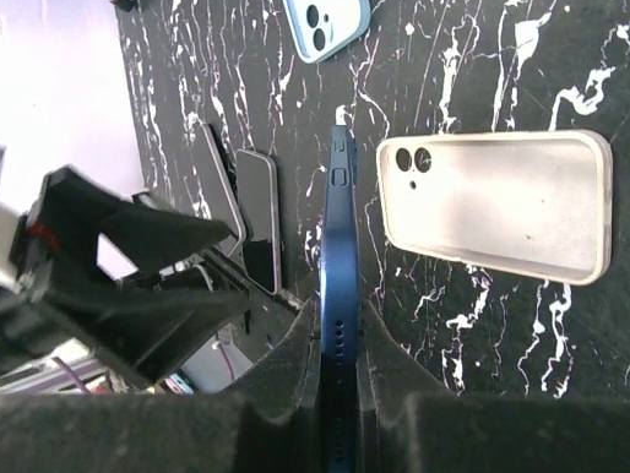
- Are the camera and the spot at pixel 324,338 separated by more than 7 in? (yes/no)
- no
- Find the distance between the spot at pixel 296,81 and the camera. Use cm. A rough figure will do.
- 40 cm
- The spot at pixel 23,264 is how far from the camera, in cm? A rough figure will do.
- 28 cm
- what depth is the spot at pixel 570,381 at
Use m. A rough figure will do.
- 0.26 m
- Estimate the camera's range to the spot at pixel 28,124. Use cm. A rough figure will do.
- 75 cm
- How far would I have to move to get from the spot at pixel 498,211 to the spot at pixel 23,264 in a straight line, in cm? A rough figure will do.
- 27 cm
